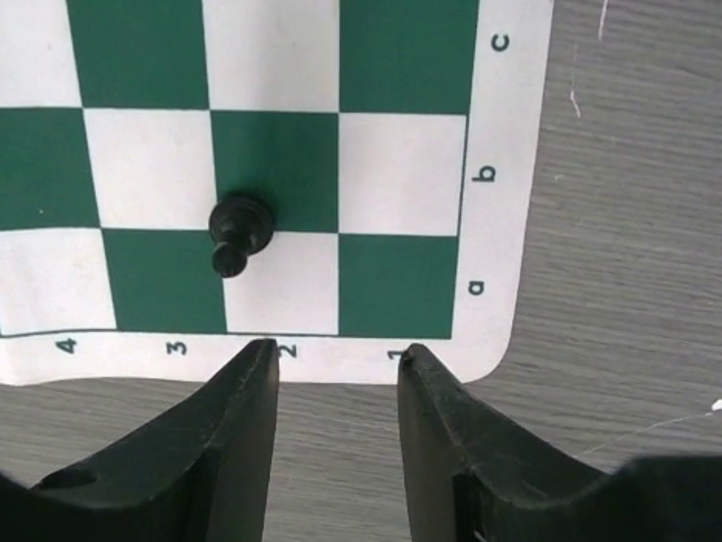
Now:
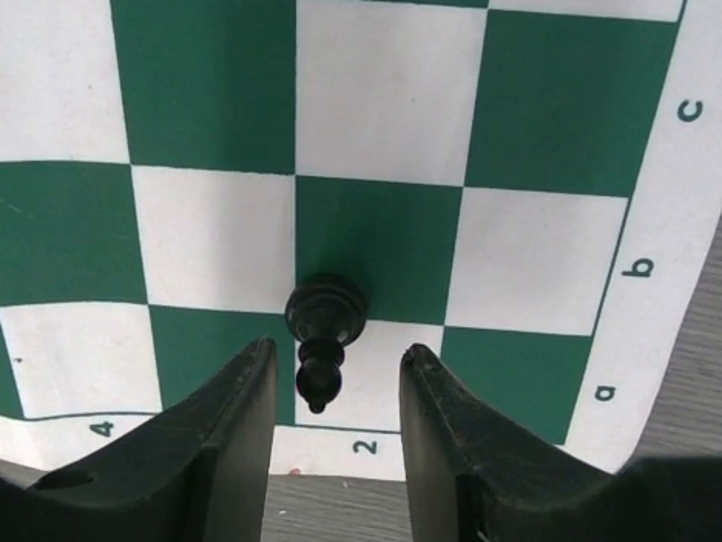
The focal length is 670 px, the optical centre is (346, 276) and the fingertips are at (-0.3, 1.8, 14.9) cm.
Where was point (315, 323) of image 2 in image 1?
[230, 219]
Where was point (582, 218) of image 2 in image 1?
[434, 134]
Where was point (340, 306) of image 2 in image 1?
[251, 213]
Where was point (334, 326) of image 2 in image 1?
[246, 225]
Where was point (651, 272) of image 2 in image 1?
[495, 177]
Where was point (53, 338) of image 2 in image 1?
[24, 261]
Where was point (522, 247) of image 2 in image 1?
[391, 161]
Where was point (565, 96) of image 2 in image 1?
[406, 36]
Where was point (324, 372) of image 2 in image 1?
[232, 253]
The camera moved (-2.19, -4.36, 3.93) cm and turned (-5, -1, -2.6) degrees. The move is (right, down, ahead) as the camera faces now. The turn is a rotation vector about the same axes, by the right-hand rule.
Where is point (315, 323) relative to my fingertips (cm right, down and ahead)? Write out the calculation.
Same point in image 1: (230, 219)
Lens distortion: small
With the camera's turn undone = (230, 219) rotated by (5, 1, 2.6) degrees = (245, 155)
Parallax in y = 155 - 323 = -168 px
Pixels from centre = 155 - 276 = -121 px
Depth = (focal length * move down - pixels from centre * move ahead) / parallax = (670 * (-4.36) - (-121) * 3.93) / (-168) = (-2921.2 - (-475.53)) / (-168) = -2445.67 / (-168) = 14.6 cm
Right of the camera = (x - centre x) * depth / focal length = (315 - 346) * 14.6 / 670 = -0.7 cm
Down from the camera = (y - centre y) * depth / focal length = (323 - 276) * 14.6 / 670 = 1.0 cm
Offset = (right, down, depth) - fingertips = (-0.7, 1.0, 14.6) - (-0.3, 1.8, 14.9) = (-0.4, -0.8, -0.3) cm
Between the fingers? yes
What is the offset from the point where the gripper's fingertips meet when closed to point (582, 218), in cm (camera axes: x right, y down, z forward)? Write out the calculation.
Same point in image 1: (434, 134)
Lens distortion: small
With the camera's turn undone = (434, 134) rotated by (5, 1, 2.6) degrees = (456, 76)
Parallax in y = 76 - 218 = -142 px
Pixels from centre = 76 - 276 = -200 px
Depth = (focal length * move down - pixels from centre * move ahead) / parallax = (670 * (-4.36) - (-200) * 3.93) / (-142) = (-2921.2 - (-786)) / (-142) = -2135.2 / (-142) = 15.0 cm
Right of the camera = (x - centre x) * depth / focal length = (582 - 346) * 15.0 / 670 = 5.3 cm
Down from the camera = (y - centre y) * depth / focal length = (218 - 276) * 15.0 / 670 = -1.3 cm
Offset = (right, down, depth) - fingertips = (5.3, -1.3, 15.0) - (-0.3, 1.8, 14.9) = (5.6, -3.1, 0.1) cm
Between the fingers? no
